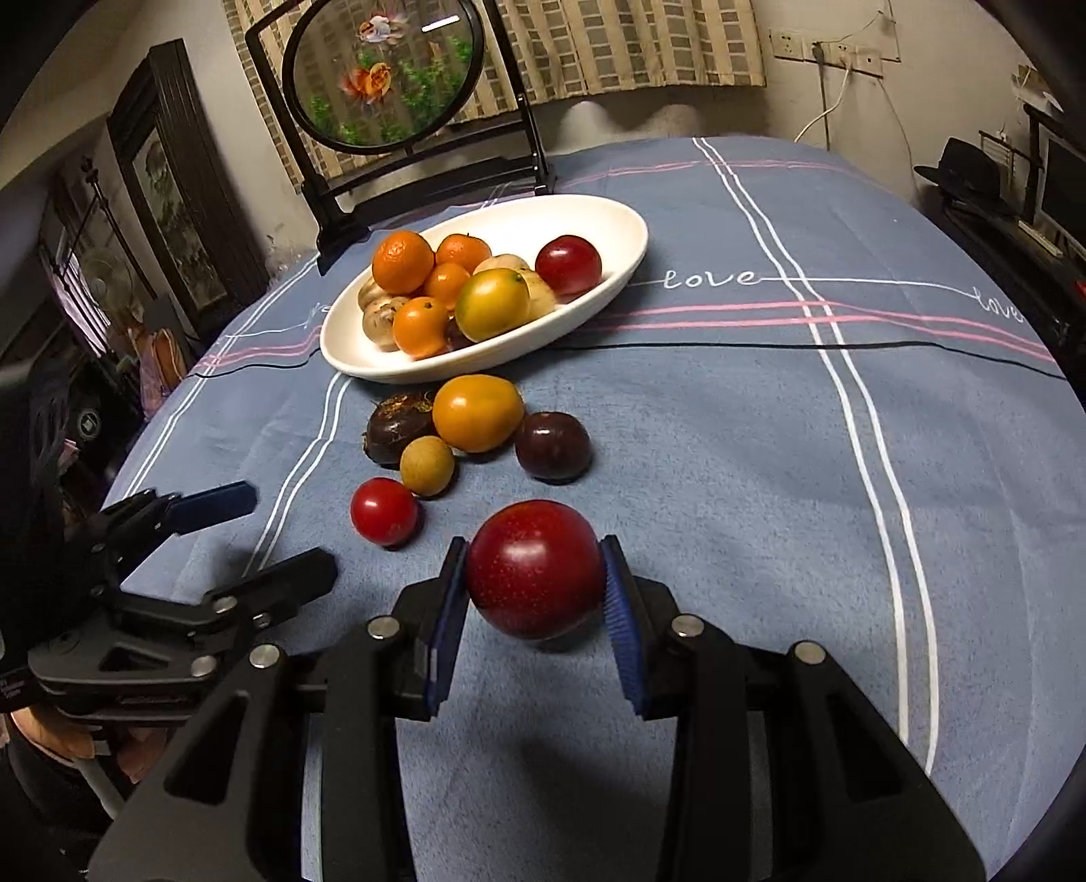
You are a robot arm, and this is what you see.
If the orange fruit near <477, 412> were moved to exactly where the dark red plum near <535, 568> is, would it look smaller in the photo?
no
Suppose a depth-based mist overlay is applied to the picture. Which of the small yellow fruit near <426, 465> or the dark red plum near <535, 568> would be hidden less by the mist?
the dark red plum
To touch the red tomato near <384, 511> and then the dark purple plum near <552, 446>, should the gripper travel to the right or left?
right
